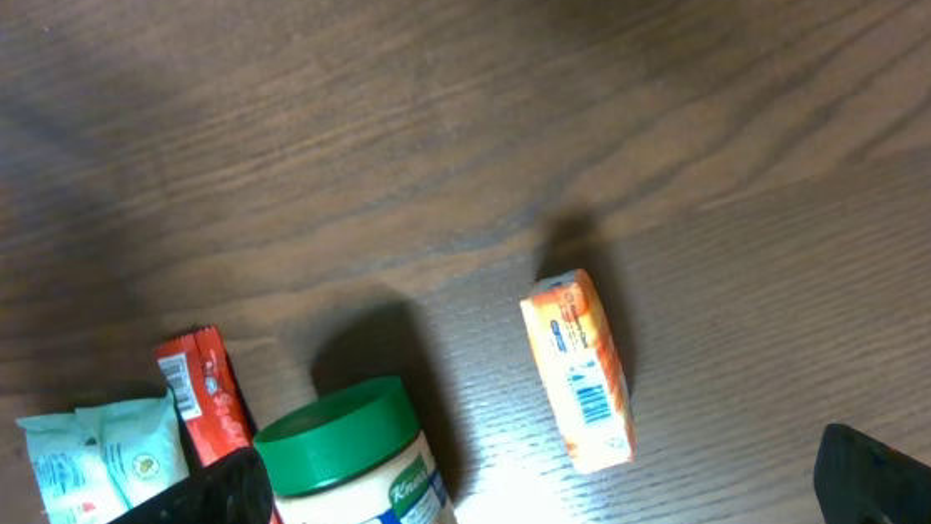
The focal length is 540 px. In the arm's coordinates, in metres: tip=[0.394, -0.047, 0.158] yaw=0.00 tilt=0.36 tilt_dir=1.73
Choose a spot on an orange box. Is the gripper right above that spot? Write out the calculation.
Orange box: pixel (573, 346)
Going straight down, the gripper lands at: (548, 355)
Gap right in the image ≈ 0.010 m
Gap up in the image ≈ 0.004 m
Image right, in the arm's axes = (cos(yaw), sin(yaw)) = (cos(0.00), sin(0.00)) = (1.000, 0.000)
Image up, in the arm's axes = (-sin(yaw), cos(yaw)) = (0.000, 1.000)
Move = gap right × image right + gap up × image up = 0.010 × (1.000, 0.000) + 0.004 × (0.000, 1.000) = (0.010, 0.004) m
Target = tip + move = (0.394, -0.047) + (0.010, 0.004) = (0.404, -0.043) m
Length of the move = √(0.010² + 0.004²) = 0.011 m
Lined up (within 0.02 m)? 0.011 < 0.02, so yes
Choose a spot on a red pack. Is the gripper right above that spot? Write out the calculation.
Red pack: pixel (191, 356)
Going straight down, the gripper lands at: (548, 355)
Gap right in the image ≈ -0.179 m
Gap up in the image ≈ -0.013 m
Image right, in the arm's axes = (cos(yaw), sin(yaw)) = (cos(0.00), sin(0.00)) = (1.000, 0.000)
Image up, in the arm's axes = (-sin(yaw), cos(yaw)) = (0.000, 1.000)
Move = gap right × image right + gap up × image up = -0.179 × (1.000, 0.000) + (-0.013) × (0.000, 1.000) = (-0.179, -0.013) m
Target = tip + move = (0.394, -0.047) + (-0.179, -0.013) = (0.215, -0.060) m
Length of the move = √((-0.179)² + (-0.013)²) = 0.179 m
Lined up (within 0.02 m)? 0.179 ≥ 0.02, so no
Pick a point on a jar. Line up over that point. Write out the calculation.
Jar: pixel (361, 498)
Going straight down, the gripper lands at: (548, 355)
Gap right in the image ≈ -0.071 m
Gap up in the image ≈ -0.056 m
Image right, in the arm's axes = (cos(yaw), sin(yaw)) = (cos(0.00), sin(0.00)) = (1.000, 0.000)
Image up, in the arm's axes = (-sin(yaw), cos(yaw)) = (0.000, 1.000)
Move = gap right × image right + gap up × image up = -0.071 × (1.000, 0.000) + (-0.056) × (0.000, 1.000) = (-0.071, -0.056) m
Target = tip + move = (0.394, -0.047) + (-0.071, -0.056) = (0.323, -0.103) m
Length of the move = √((-0.071)² + (-0.056)²) = 0.090 m
Already lined up (within 0.02 m)? 0.090 ≥ 0.02, so no
